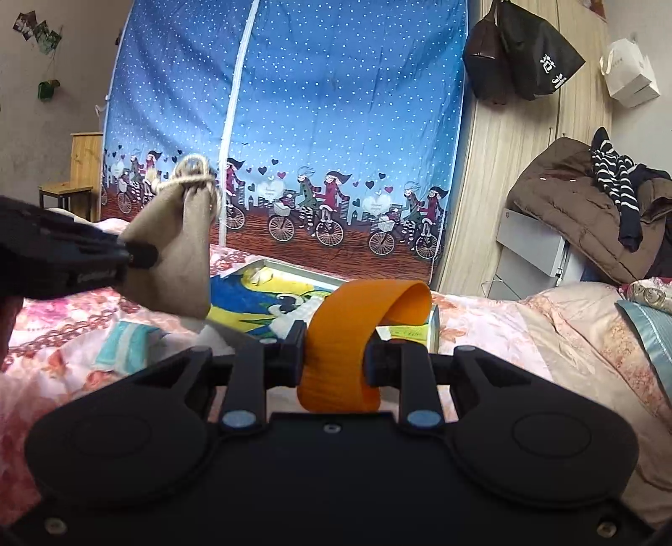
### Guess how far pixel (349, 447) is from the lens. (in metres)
About 0.052 metres.

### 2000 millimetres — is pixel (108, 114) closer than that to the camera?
Yes.

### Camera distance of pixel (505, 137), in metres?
About 1.028 metres.

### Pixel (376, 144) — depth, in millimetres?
About 1116 millimetres.

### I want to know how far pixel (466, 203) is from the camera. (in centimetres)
About 113.7 centimetres.

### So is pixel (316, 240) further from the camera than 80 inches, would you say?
No.

